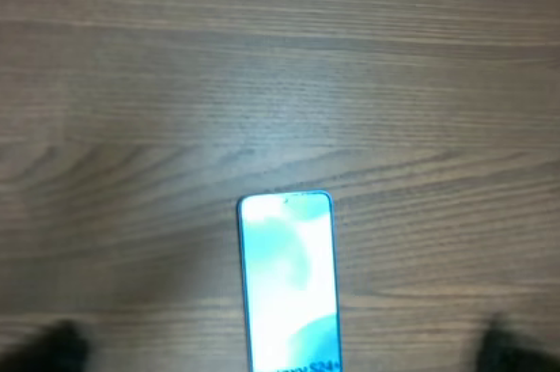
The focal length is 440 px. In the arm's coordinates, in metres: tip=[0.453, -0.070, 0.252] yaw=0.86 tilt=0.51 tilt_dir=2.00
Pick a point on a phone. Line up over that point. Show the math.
Phone: pixel (287, 220)
Going straight down, the gripper lands at: (209, 231)
Error right in the image: about 0.060 m
Error up in the image: about 0.008 m
Image right, in the arm's axes = (cos(yaw), sin(yaw)) = (cos(0.86), sin(0.86)) = (0.652, 0.758)
Image up, in the arm's axes = (-sin(yaw), cos(yaw)) = (-0.758, 0.652)
Move = error right * image right + error up * image up = 0.060 * (0.652, 0.758) + 0.008 * (-0.758, 0.652) = (0.033, 0.051) m
New position = tip + move = (0.453, -0.070) + (0.033, 0.051) = (0.486, -0.019) m
Length of the move = sqrt(0.033^2 + 0.051^2) = 0.061 m
Lined up before the move (within 0.02 m)? 0.061 >= 0.02, so no
